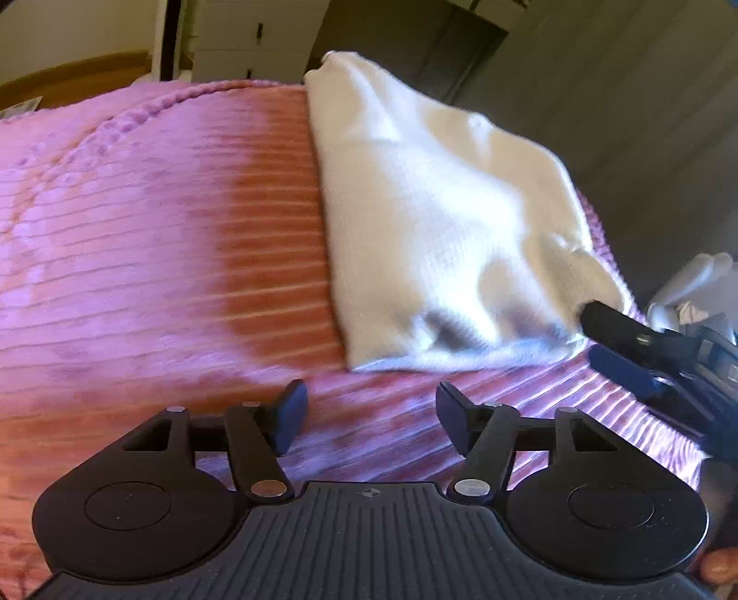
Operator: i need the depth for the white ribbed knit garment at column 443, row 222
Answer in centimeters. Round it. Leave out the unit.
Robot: 19
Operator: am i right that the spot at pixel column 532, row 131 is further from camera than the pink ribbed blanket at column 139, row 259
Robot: Yes.
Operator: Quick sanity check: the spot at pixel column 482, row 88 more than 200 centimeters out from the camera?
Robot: No.
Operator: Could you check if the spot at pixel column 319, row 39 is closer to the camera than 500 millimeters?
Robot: No.
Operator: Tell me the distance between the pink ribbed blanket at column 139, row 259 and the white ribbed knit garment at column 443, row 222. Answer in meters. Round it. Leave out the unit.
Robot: 0.17
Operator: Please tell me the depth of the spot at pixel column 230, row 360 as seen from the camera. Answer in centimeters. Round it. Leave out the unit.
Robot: 16
